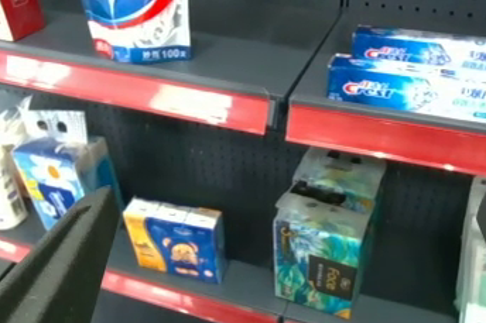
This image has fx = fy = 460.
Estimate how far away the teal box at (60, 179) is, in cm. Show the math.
Actual span: about 14.7 cm
Endpoints: (28, 188), (111, 165)
Span in the image = sqrt((111 - 28)^2 + (188 - 165)^2) = 86 px
Distance = focal length * actual span / span in the image = 460 * 14.7 / 86 = 78.6 cm
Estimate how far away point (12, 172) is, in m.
0.847
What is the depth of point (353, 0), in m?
0.676
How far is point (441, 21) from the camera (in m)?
0.656
